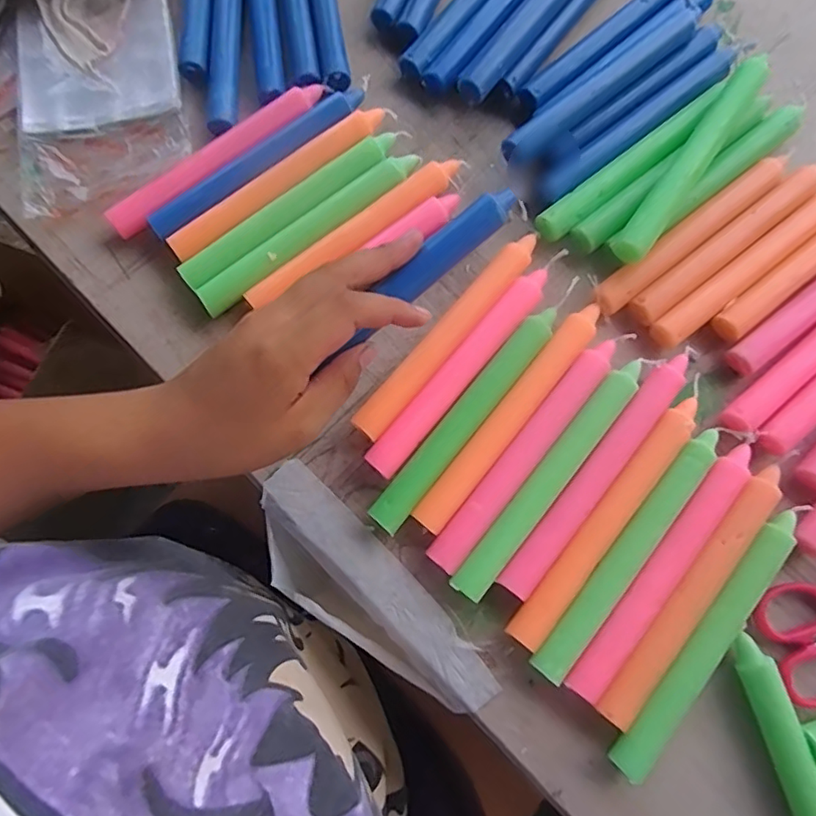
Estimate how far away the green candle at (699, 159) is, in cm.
35.6
